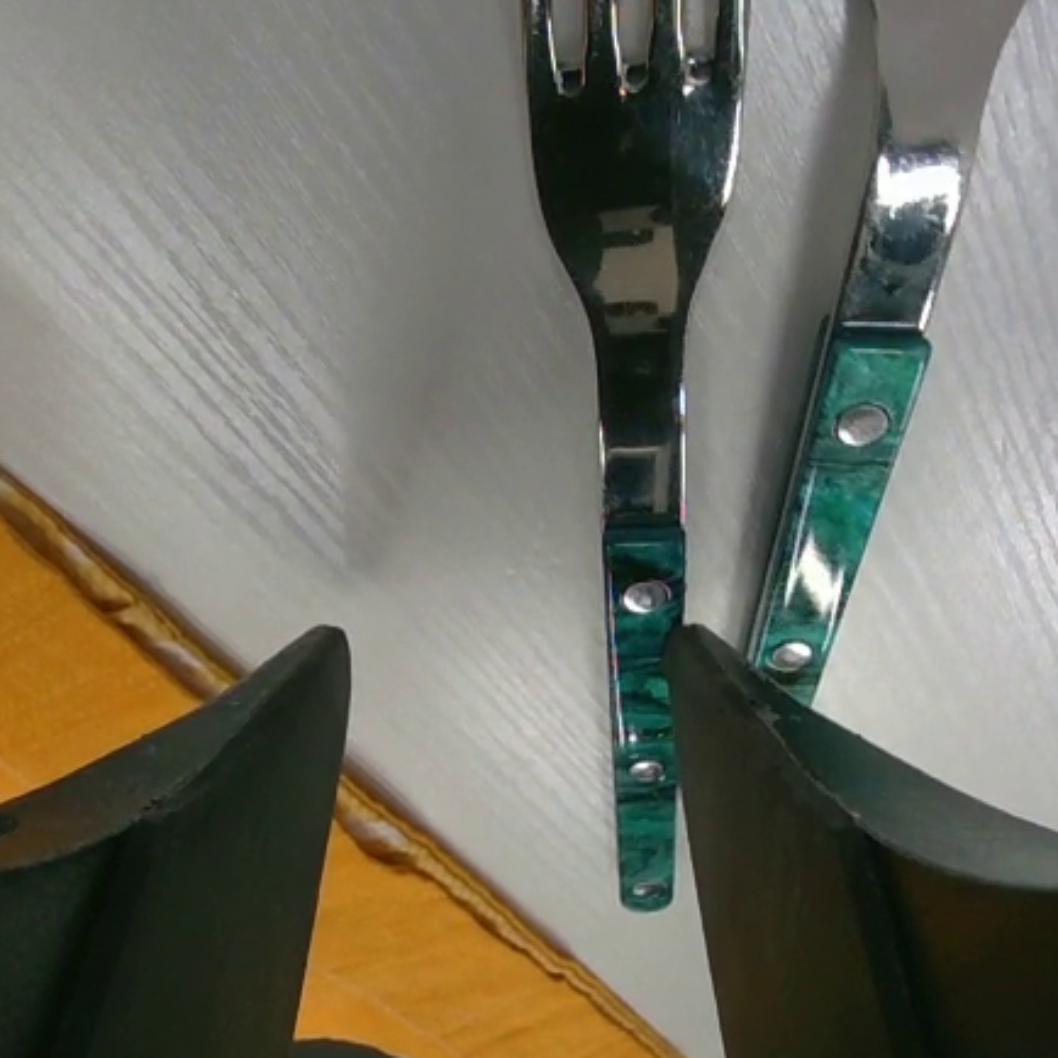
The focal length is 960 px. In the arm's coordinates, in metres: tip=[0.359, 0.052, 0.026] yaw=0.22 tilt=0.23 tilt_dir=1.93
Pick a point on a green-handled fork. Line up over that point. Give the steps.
Green-handled fork: at (635, 410)
Going straight down, the gripper lands at: (510, 597)
Offset right in the picture ≈ 0.017 m
Offset up in the picture ≈ 0.039 m
Picture right, in the arm's axes = (cos(yaw), sin(yaw)) = (cos(0.22), sin(0.22)) = (0.976, 0.218)
Picture up, in the arm's axes = (-sin(yaw), cos(yaw)) = (-0.218, 0.976)
Move = offset right × picture right + offset up × picture up = 0.017 × (0.976, 0.218) + 0.039 × (-0.218, 0.976) = (0.008, 0.042) m
Goal = tip + move = (0.359, 0.052) + (0.008, 0.042) = (0.367, 0.094) m
Length of the move = √(0.008² + 0.042²) = 0.043 m
Lined up before the move (within 0.02 m)? 0.043 ≥ 0.02, so no
